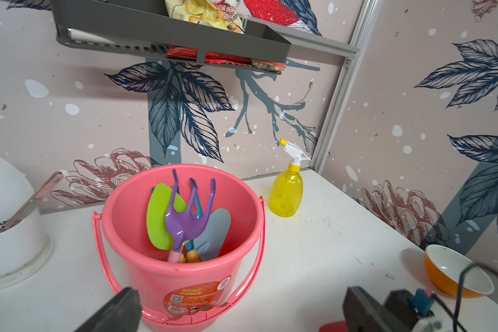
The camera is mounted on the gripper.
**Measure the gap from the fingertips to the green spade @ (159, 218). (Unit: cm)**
28.7

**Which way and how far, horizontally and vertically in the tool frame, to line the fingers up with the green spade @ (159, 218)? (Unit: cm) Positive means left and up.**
(+13.3, -13.1)

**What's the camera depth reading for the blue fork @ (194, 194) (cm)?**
34.6

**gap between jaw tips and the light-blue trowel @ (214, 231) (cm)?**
30.8

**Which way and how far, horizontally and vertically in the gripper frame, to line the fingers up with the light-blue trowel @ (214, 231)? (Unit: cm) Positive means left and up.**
(+5.2, -18.0)

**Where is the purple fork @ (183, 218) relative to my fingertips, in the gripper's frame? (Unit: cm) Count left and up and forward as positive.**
(+9.3, -12.7, +21.3)

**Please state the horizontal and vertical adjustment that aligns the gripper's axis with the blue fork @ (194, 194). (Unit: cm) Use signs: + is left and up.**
(+7.7, -9.8)

